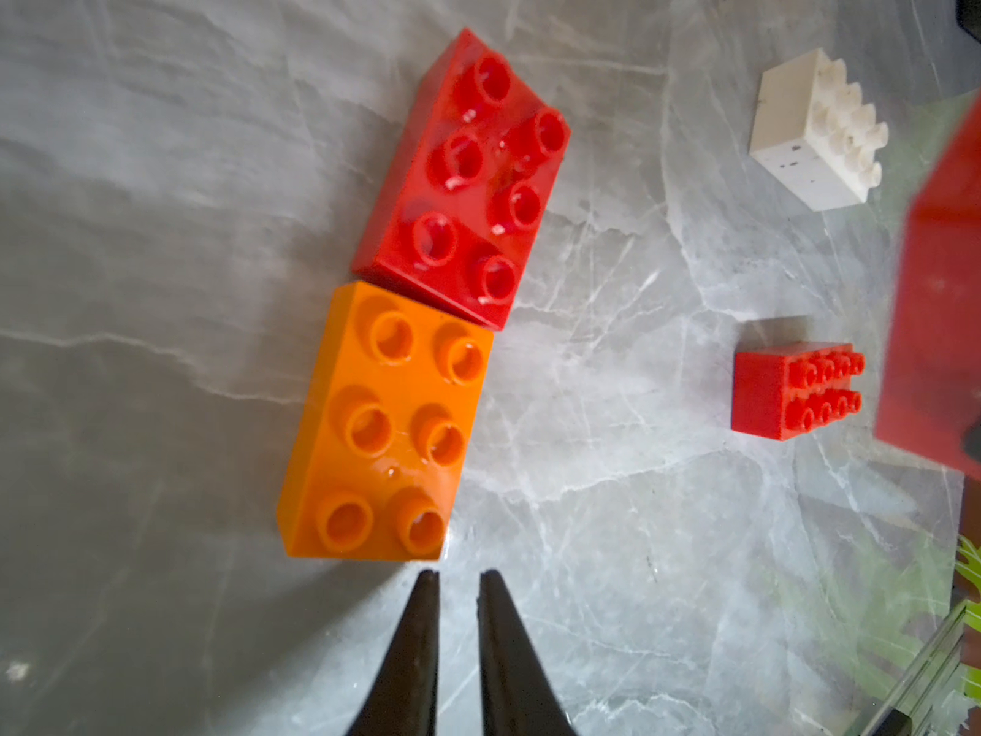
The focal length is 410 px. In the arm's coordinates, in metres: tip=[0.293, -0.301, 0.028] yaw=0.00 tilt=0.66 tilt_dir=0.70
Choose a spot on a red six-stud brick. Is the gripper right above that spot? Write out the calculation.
Red six-stud brick: at (468, 178)
Going straight down, the gripper lands at: (425, 565)
Offset right in the image ≈ -0.003 m
Offset up in the image ≈ 0.085 m
Image right, in the arm's axes = (cos(yaw), sin(yaw)) = (cos(0.00), sin(0.00)) = (1.000, 0.000)
Image up, in the arm's axes = (-sin(yaw), cos(yaw)) = (0.000, 1.000)
Move = offset right · image right + offset up · image up = -0.003 · (1.000, 0.000) + 0.085 · (0.000, 1.000) = (-0.003, 0.085) m
Goal = tip + move = (0.293, -0.301) + (-0.003, 0.085) = (0.290, -0.216) m
Length of the move = √((-0.003)² + 0.085²) = 0.085 m
Lined up (within 0.02 m)? 0.085 ≥ 0.02, so no
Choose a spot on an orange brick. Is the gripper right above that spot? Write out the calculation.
Orange brick: at (390, 423)
Going straight down, the gripper lands at: (425, 565)
Offset right in the image ≈ -0.019 m
Offset up in the image ≈ 0.041 m
Image right, in the arm's axes = (cos(yaw), sin(yaw)) = (cos(0.00), sin(0.00)) = (1.000, 0.000)
Image up, in the arm's axes = (-sin(yaw), cos(yaw)) = (0.000, 1.000)
Move = offset right · image right + offset up · image up = -0.019 · (1.000, 0.000) + 0.041 · (0.000, 1.000) = (-0.019, 0.041) m
Goal = tip + move = (0.293, -0.301) + (-0.019, 0.041) = (0.274, -0.260) m
Length of the move = √((-0.019)² + 0.041²) = 0.045 m
Lined up (within 0.02 m)? 0.045 ≥ 0.02, so no
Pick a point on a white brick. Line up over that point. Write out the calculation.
White brick: at (813, 137)
Going straight down, the gripper lands at: (425, 565)
Offset right in the image ≈ 0.150 m
Offset up in the image ≈ 0.124 m
Image right, in the arm's axes = (cos(yaw), sin(yaw)) = (cos(0.00), sin(0.00)) = (1.000, 0.000)
Image up, in the arm's axes = (-sin(yaw), cos(yaw)) = (0.000, 1.000)
Move = offset right · image right + offset up · image up = 0.150 · (1.000, 0.000) + 0.124 · (0.000, 1.000) = (0.150, 0.124) m
Goal = tip + move = (0.293, -0.301) + (0.150, 0.124) = (0.443, -0.177) m
Length of the move = √(0.150² + 0.124²) = 0.195 m
Lined up before the move (within 0.02 m)? 0.195 ≥ 0.02, so no
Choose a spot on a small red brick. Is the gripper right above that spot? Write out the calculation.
Small red brick: at (789, 392)
Going straight down, the gripper lands at: (425, 565)
Offset right in the image ≈ 0.149 m
Offset up in the image ≈ 0.034 m
Image right, in the arm's axes = (cos(yaw), sin(yaw)) = (cos(0.00), sin(0.00)) = (1.000, 0.000)
Image up, in the arm's axes = (-sin(yaw), cos(yaw)) = (0.000, 1.000)
Move = offset right · image right + offset up · image up = 0.149 · (1.000, 0.000) + 0.034 · (0.000, 1.000) = (0.149, 0.034) m
Goal = tip + move = (0.293, -0.301) + (0.149, 0.034) = (0.442, -0.267) m
Length of the move = √(0.149² + 0.034²) = 0.153 m
Lined up (within 0.02 m)? 0.153 ≥ 0.02, so no
